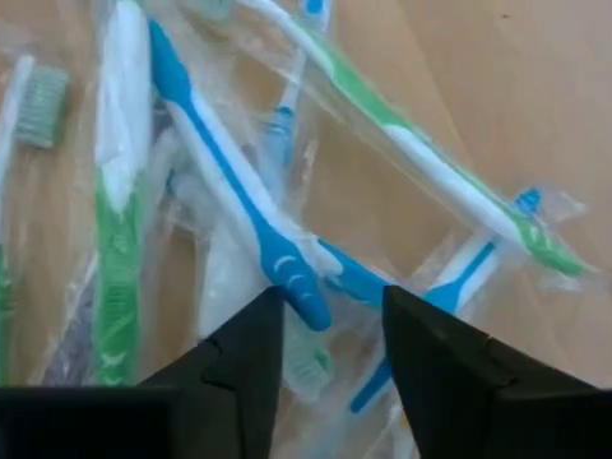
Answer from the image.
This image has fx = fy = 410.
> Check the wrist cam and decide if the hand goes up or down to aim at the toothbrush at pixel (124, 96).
up
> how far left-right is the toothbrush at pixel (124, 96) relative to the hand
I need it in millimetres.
left by 59
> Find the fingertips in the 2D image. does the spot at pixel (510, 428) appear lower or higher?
lower
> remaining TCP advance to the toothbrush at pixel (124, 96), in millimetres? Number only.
29
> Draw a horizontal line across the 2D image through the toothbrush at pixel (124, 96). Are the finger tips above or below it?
below
